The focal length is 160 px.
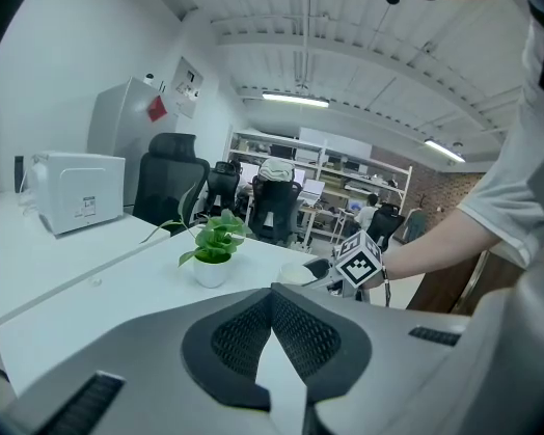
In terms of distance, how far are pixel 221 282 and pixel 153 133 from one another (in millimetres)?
1153

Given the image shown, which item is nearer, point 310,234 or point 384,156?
point 310,234

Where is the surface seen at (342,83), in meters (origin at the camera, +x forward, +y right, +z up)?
(2.003, 1.195, 2.230)

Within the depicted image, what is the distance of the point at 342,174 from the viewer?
293.8 cm

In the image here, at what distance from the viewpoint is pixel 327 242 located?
3084mm

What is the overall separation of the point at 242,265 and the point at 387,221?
220.5 centimetres

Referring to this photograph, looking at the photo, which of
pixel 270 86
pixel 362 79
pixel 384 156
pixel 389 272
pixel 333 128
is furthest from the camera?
pixel 384 156

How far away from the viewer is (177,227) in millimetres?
853

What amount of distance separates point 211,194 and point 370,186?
327.1 cm

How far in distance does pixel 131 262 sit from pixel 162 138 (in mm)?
817

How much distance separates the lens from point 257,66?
200.8 centimetres

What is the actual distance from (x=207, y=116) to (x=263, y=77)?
1465mm

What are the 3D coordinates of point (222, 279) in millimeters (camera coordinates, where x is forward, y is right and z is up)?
(376, -124, -159)

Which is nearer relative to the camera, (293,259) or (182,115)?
(293,259)

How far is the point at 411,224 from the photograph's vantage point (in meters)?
3.777

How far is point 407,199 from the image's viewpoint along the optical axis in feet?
13.829

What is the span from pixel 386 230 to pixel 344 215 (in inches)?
33.52

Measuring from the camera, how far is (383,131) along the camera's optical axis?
9.578 feet

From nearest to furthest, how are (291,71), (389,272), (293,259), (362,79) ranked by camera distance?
(389,272), (293,259), (362,79), (291,71)

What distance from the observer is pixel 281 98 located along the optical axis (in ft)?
7.368

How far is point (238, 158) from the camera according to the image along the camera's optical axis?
3.513m

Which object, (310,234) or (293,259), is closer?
(293,259)

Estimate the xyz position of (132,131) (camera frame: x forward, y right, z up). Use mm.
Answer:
(707, -882, 536)
